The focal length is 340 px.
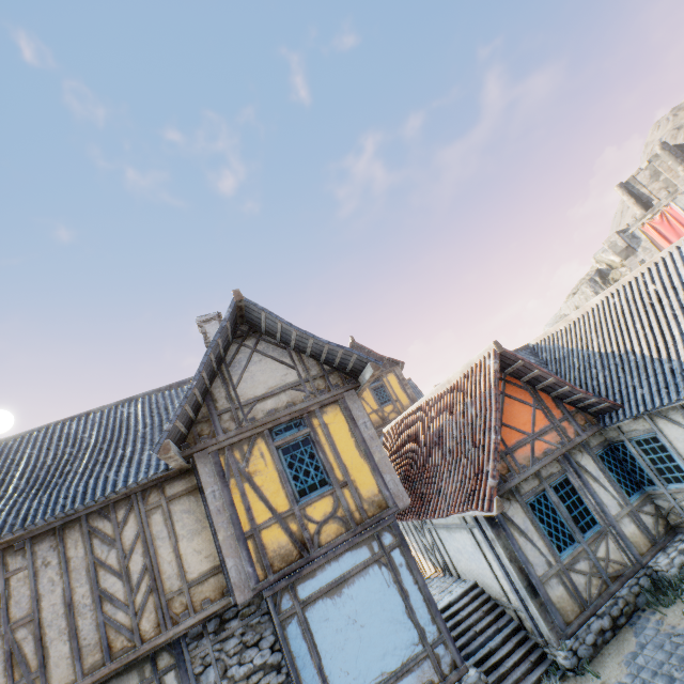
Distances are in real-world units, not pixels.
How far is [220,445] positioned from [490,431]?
19.9ft

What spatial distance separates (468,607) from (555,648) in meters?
1.90

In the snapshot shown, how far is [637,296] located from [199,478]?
11922 mm

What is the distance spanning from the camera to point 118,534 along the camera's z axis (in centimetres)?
723

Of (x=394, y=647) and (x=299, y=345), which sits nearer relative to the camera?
(x=394, y=647)

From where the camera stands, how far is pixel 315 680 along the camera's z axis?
6102 millimetres

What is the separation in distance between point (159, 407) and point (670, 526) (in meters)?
14.0

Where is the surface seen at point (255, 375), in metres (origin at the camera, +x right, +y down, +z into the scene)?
(-2.15, 0.84, 8.55)

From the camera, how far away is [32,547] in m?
6.89

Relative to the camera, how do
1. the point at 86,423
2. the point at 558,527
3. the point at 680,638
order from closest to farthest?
the point at 680,638
the point at 558,527
the point at 86,423

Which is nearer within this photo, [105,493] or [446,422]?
[105,493]

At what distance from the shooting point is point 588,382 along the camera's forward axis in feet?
32.6

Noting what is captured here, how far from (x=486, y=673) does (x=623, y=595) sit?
3476 mm

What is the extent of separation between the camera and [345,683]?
616 centimetres

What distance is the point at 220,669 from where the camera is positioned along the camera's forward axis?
7047 millimetres

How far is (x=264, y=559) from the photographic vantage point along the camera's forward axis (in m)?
6.81

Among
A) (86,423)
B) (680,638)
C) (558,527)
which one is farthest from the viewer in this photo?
(86,423)

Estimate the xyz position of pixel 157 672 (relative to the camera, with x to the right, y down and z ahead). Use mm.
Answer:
(-3672, 6589, 6812)

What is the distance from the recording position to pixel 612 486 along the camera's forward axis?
8.82 meters

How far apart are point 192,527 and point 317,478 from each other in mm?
2951

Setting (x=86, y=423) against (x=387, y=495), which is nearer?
(x=387, y=495)

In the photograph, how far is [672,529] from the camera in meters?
8.55

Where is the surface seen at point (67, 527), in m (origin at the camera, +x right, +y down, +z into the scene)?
(-5.73, 3.88, 7.15)
